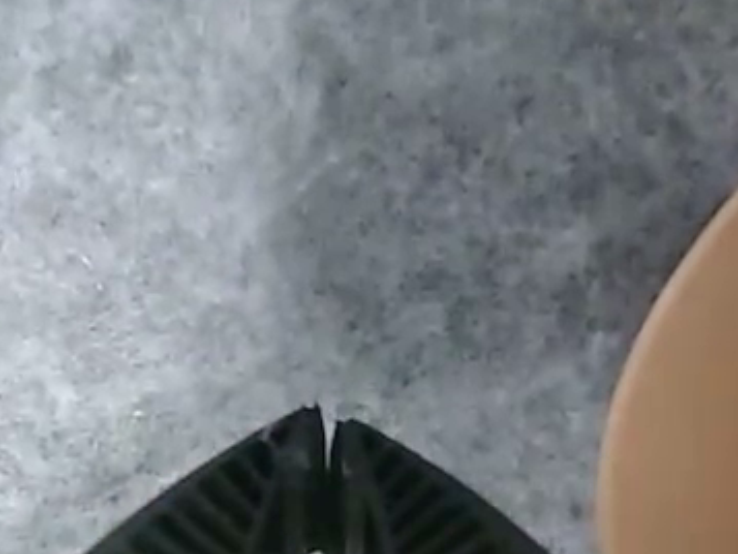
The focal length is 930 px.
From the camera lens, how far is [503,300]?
0.14 metres

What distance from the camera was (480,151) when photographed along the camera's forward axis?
13.3 centimetres

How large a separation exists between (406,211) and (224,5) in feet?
0.13

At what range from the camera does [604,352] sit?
5.35 inches

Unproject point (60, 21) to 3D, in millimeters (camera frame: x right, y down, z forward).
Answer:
(-44, -37, 137)

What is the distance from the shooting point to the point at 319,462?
0.416 ft

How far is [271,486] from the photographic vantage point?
0.11m

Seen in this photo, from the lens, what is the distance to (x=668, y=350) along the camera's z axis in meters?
0.13

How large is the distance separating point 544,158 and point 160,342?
64 millimetres

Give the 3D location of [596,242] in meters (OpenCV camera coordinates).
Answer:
(0.033, -0.005, 0.134)

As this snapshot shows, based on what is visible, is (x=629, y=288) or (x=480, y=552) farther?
(x=629, y=288)

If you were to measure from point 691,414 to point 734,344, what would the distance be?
12 mm

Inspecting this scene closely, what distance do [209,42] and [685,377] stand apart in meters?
0.08

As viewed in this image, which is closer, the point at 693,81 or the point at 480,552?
the point at 480,552

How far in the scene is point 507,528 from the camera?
104 mm

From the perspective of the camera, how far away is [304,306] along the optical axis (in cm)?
13.9

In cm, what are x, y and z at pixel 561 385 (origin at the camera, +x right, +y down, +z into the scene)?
(2.9, 1.6, 13.7)

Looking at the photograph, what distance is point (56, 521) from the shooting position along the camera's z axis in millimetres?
148

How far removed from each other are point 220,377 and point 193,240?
0.02m

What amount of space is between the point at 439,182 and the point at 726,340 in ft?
0.15
